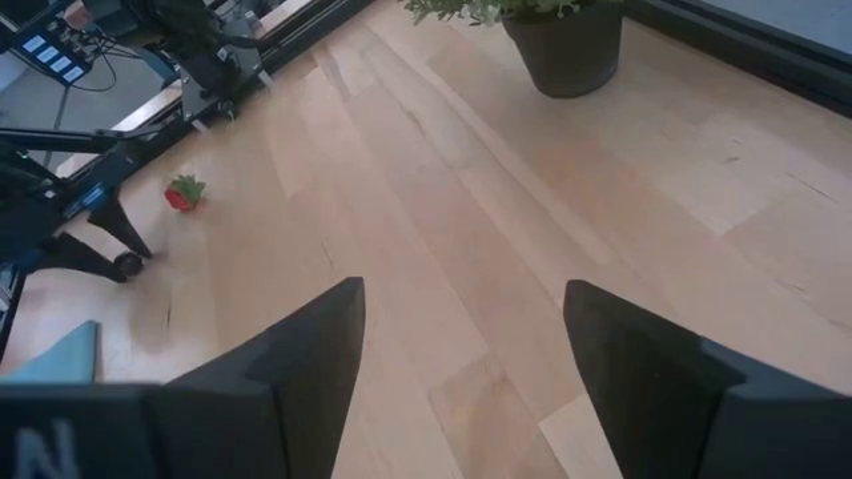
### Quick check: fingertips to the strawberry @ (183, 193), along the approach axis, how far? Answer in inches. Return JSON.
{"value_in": 13.8}

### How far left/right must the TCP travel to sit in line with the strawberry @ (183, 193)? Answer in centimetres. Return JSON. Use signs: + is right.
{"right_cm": -26.9}

